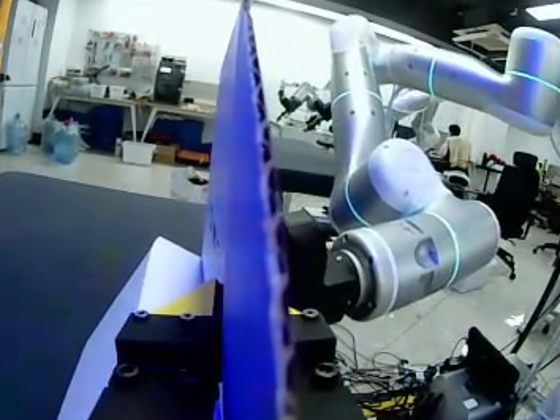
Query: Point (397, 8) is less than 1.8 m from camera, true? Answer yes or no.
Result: No.
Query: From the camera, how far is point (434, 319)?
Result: Estimated at 1.8 m.
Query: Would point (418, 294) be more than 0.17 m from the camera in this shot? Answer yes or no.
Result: Yes.
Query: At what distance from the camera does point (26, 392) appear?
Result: That's 0.2 m.
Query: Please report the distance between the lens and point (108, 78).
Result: Estimated at 4.1 m.
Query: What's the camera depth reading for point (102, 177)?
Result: 3.1 m.
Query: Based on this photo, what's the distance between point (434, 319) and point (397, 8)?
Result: That's roughly 4.5 m.
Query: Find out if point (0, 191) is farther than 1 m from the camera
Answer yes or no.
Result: No.
